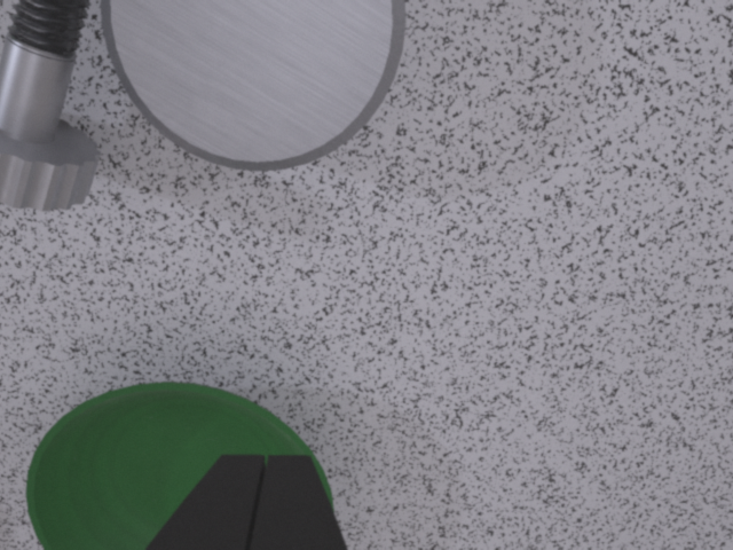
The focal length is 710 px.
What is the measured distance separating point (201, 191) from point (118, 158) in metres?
0.030

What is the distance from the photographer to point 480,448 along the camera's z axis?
0.967 feet

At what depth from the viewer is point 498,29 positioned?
228 millimetres

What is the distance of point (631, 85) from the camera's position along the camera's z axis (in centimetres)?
23.7

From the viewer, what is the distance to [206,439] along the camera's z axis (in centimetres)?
28.5

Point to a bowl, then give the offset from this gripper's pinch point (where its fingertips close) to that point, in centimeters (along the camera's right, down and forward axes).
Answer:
(141,461), offset (-7.8, 4.6, 18.0)

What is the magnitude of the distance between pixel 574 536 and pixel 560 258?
13.4 centimetres

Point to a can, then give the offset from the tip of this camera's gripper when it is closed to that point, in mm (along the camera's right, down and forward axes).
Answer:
(255,72), offset (-16, -88, 89)

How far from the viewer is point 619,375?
28.2 centimetres

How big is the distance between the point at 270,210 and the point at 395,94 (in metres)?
0.059

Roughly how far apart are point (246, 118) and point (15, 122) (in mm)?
68

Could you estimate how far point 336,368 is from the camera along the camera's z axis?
0.911ft

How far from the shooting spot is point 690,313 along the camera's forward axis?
0.272m

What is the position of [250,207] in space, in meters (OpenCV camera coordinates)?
(-0.041, -0.024, 0.250)

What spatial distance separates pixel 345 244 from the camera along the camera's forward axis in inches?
10.11

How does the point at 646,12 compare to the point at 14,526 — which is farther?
the point at 14,526

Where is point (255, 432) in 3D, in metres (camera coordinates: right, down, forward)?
(-0.044, 0.063, 0.282)

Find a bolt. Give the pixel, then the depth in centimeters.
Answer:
[21,119], 20.3 centimeters

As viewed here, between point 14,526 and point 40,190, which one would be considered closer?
point 40,190
